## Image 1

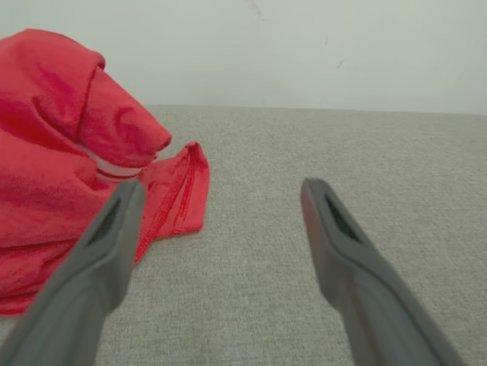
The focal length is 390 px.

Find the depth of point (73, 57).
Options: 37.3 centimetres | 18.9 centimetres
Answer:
18.9 centimetres
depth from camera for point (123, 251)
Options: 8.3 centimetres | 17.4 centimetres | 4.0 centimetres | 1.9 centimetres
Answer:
8.3 centimetres
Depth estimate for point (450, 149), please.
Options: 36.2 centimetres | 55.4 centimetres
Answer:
36.2 centimetres
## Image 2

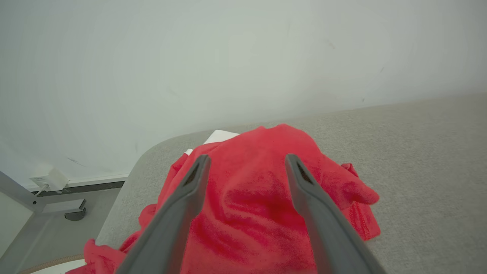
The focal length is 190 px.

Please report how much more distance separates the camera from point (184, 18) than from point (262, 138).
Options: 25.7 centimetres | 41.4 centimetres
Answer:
25.7 centimetres
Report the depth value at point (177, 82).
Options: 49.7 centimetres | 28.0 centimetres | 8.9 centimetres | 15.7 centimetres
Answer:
49.7 centimetres
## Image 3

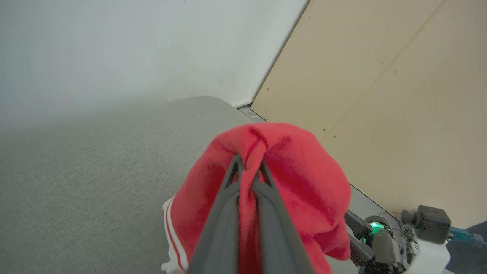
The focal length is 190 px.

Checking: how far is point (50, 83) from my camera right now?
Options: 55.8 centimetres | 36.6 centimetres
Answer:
36.6 centimetres
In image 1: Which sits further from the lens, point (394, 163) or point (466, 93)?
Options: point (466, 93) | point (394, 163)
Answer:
point (466, 93)
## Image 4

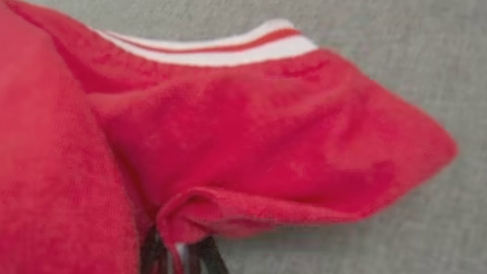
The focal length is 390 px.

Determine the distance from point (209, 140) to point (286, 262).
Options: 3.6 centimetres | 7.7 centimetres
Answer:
3.6 centimetres
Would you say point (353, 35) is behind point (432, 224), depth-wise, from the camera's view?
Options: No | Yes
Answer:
Yes
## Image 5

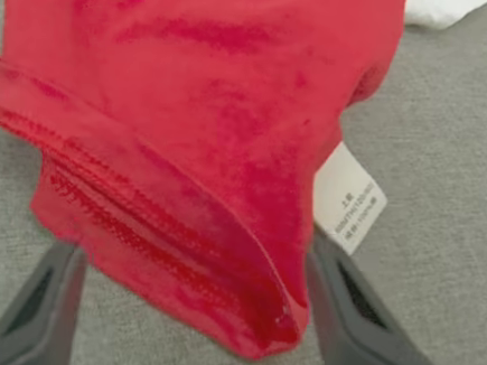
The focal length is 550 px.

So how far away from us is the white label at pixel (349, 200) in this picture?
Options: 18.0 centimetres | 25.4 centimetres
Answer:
18.0 centimetres
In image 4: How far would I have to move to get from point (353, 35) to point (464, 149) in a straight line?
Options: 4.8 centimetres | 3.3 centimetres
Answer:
4.8 centimetres
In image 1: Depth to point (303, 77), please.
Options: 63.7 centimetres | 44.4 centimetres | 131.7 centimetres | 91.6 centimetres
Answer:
63.7 centimetres
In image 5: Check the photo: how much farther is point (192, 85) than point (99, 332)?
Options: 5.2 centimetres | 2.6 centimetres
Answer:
2.6 centimetres
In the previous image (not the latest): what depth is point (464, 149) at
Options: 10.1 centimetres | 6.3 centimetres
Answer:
10.1 centimetres
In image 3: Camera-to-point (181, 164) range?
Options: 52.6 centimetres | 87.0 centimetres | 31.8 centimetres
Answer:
31.8 centimetres
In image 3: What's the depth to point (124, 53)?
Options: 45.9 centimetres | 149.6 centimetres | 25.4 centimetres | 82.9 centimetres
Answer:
45.9 centimetres
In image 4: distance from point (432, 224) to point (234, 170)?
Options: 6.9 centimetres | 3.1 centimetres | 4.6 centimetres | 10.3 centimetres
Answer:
4.6 centimetres
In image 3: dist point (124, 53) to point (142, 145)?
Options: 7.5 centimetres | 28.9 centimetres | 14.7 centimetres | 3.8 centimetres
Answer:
28.9 centimetres
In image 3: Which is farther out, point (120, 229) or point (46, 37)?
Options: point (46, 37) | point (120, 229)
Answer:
point (46, 37)
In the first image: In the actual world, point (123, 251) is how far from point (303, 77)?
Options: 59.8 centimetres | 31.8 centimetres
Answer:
59.8 centimetres
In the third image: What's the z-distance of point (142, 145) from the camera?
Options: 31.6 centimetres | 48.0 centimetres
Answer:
31.6 centimetres
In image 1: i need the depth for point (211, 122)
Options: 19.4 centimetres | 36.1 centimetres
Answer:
36.1 centimetres
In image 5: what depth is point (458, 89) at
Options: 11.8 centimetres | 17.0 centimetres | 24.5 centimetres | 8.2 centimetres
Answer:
24.5 centimetres
